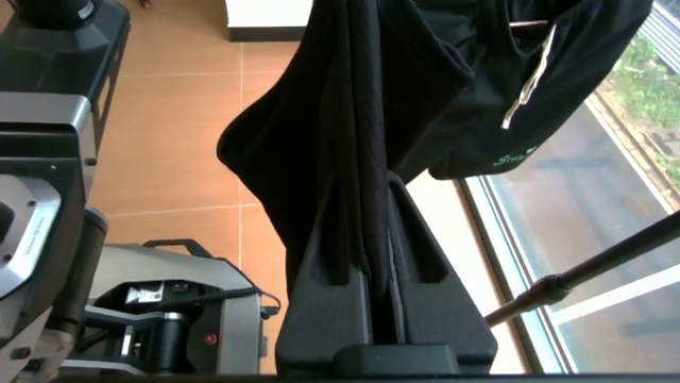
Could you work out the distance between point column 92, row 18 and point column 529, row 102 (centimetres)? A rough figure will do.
70
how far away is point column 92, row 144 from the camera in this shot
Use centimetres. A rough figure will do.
45
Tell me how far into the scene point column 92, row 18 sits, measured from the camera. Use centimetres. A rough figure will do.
50
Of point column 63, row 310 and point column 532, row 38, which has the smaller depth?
point column 63, row 310
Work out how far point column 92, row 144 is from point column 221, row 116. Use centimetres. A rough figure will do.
118
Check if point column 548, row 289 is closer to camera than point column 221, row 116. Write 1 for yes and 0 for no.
1
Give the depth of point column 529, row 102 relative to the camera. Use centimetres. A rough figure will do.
58
